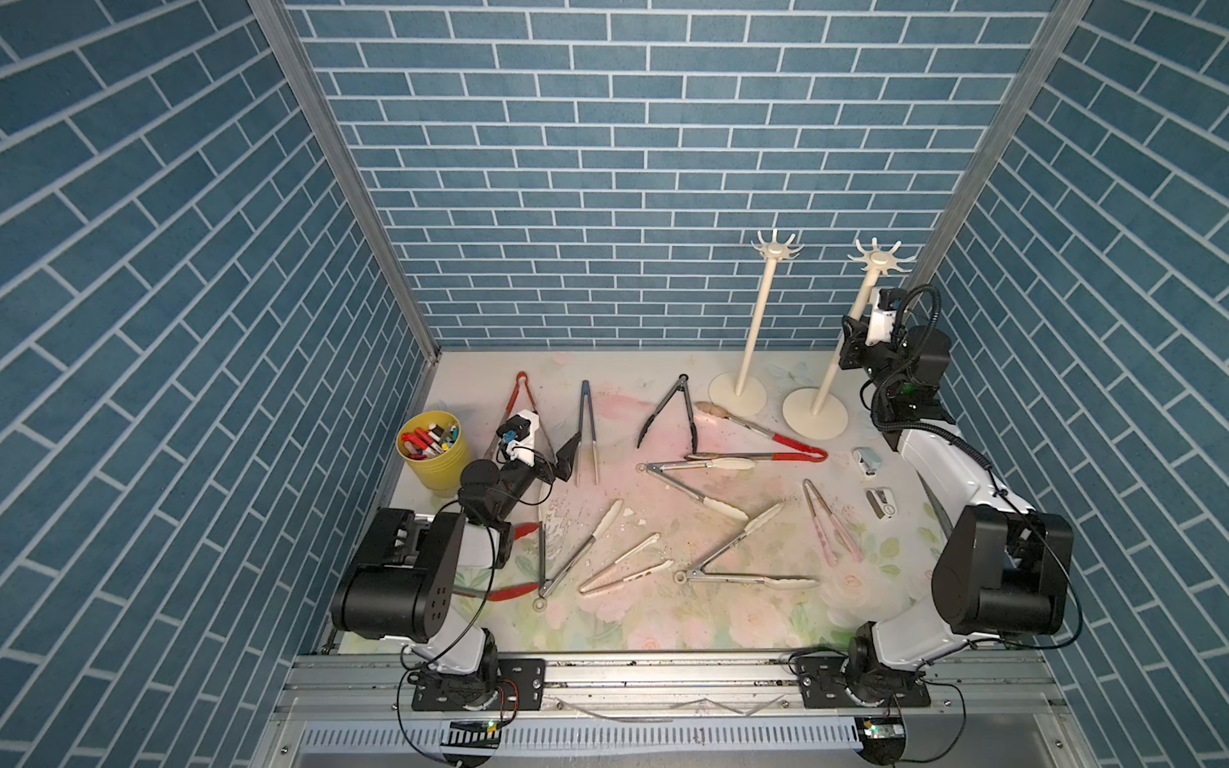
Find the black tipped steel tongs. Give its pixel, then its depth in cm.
(681, 384), 115.5 cm
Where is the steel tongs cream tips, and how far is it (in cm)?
(722, 508), 92.4 cm
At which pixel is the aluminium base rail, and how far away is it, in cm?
(677, 706), 73.6 cm
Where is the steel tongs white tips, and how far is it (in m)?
(540, 605), 0.830 m
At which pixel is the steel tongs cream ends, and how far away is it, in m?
(698, 573), 0.849 m
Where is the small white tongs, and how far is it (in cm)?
(588, 586), 85.1 cm
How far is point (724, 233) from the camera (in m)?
1.017
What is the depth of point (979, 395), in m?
0.913
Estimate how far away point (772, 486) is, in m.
0.985
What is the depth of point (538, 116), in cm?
83.4
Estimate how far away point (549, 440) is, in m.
1.049
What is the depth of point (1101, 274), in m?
0.675
